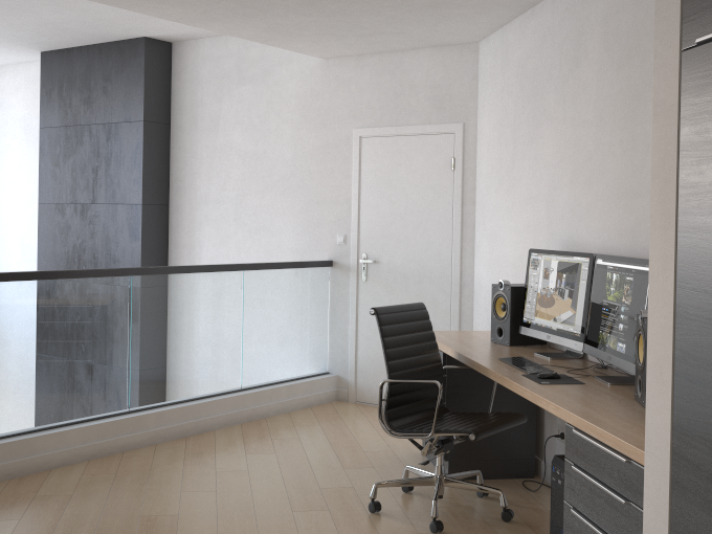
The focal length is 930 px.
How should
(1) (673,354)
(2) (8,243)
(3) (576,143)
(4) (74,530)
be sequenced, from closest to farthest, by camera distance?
(1) (673,354) < (4) (74,530) < (3) (576,143) < (2) (8,243)

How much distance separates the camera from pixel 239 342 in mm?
6553

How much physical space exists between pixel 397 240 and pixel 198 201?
2139mm

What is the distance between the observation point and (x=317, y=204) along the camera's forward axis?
7422 mm

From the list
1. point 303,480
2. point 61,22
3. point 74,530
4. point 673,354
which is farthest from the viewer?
point 61,22

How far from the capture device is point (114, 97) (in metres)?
8.35

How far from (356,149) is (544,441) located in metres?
2.91

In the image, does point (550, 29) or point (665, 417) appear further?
point (550, 29)

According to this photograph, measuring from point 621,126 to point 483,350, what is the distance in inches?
54.0

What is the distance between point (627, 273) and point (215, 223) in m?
4.85

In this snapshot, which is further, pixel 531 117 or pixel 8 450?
pixel 531 117

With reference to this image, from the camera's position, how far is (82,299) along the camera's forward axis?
17.9 ft

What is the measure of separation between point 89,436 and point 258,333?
1.61 metres

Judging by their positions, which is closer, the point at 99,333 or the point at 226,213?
the point at 99,333

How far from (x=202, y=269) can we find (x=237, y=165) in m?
1.94

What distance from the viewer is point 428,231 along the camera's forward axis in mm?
6818

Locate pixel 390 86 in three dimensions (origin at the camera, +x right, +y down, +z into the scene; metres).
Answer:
(0.26, -1.37, 6.98)

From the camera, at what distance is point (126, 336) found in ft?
18.8

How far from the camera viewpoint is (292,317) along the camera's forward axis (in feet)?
23.0

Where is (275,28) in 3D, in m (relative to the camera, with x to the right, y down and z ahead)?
(-0.54, -1.61, 6.21)

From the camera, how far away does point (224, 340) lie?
643cm

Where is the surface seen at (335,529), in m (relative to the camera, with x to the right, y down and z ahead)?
(-0.09, 1.20, 4.30)

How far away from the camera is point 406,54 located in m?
6.89
